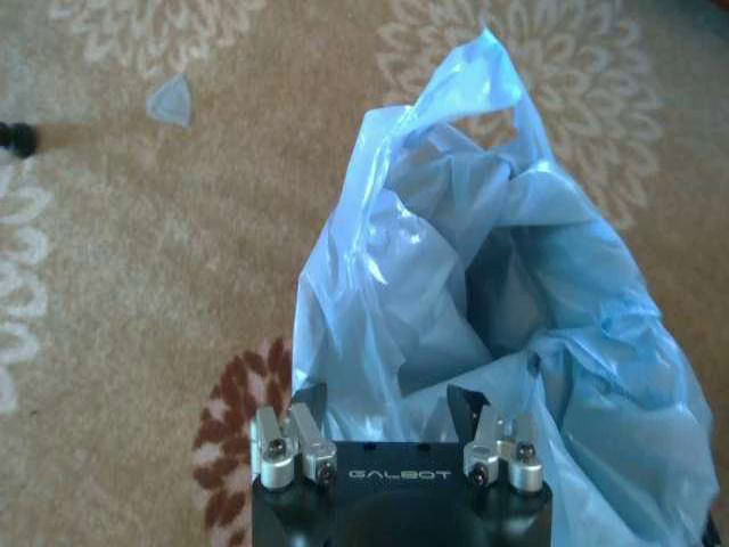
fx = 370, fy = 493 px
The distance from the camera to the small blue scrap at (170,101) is 49.3 centimetres.
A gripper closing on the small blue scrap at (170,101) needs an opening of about 5.9 centimetres.
